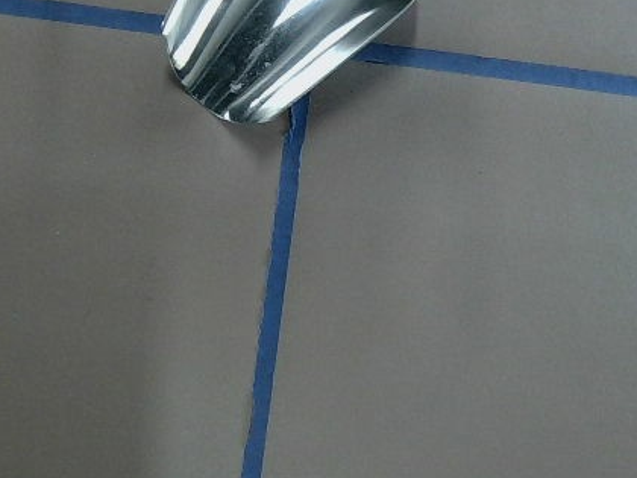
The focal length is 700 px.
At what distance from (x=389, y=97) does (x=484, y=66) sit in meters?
0.05

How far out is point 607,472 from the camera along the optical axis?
0.38m

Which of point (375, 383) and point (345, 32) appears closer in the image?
point (345, 32)

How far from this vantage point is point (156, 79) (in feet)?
1.14

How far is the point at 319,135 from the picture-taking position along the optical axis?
1.170ft

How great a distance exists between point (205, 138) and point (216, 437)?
15.2 centimetres

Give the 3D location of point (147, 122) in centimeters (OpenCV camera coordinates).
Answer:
(-8.6, -5.9, 34.7)

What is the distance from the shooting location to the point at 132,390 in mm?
352

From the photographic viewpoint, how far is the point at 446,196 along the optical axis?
1.198 ft

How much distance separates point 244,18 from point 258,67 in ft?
0.08

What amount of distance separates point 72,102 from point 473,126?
0.20 metres

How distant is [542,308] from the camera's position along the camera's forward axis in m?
0.37

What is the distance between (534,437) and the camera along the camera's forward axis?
14.79 inches

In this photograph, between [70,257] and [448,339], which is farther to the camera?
[448,339]

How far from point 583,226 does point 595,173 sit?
0.03 metres

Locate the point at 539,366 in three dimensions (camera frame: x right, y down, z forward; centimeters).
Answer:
(11.2, 6.5, 37.4)

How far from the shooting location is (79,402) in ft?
1.15

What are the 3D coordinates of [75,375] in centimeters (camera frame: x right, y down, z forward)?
(-12.3, 6.9, 34.8)

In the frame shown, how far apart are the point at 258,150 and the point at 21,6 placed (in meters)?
0.14

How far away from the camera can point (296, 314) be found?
0.36 metres

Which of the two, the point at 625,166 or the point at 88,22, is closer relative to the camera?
the point at 88,22
